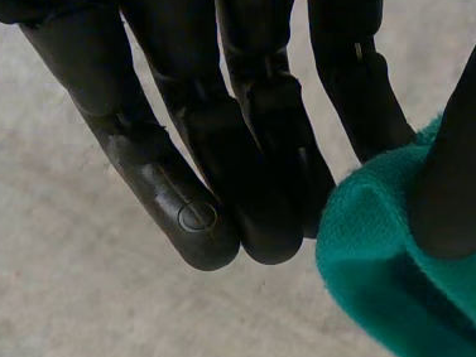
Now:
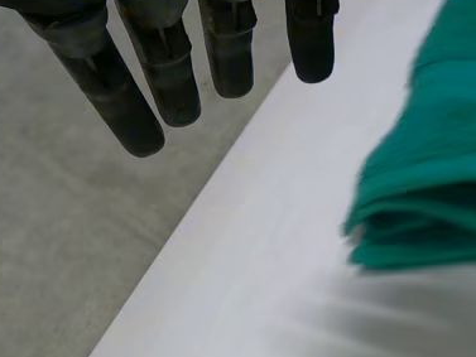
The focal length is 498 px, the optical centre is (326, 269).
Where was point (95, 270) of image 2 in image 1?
out of view
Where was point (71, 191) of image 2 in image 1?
[307, 342]
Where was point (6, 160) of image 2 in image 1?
[247, 323]
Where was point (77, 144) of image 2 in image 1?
[307, 293]
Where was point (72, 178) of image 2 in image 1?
[306, 329]
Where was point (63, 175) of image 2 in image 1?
[298, 328]
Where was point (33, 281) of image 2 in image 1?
out of view
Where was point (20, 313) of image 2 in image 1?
out of view
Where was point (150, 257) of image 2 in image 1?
out of view
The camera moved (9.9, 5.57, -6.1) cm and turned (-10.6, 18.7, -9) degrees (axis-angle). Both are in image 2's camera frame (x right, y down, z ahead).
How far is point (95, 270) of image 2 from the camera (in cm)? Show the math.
Match in image 1: out of view, so can't triangulate
Estimated depth ≈ 60.9 cm
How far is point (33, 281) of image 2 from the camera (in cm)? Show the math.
Match in image 1: out of view, so can't triangulate
Estimated depth ≈ 56.9 cm
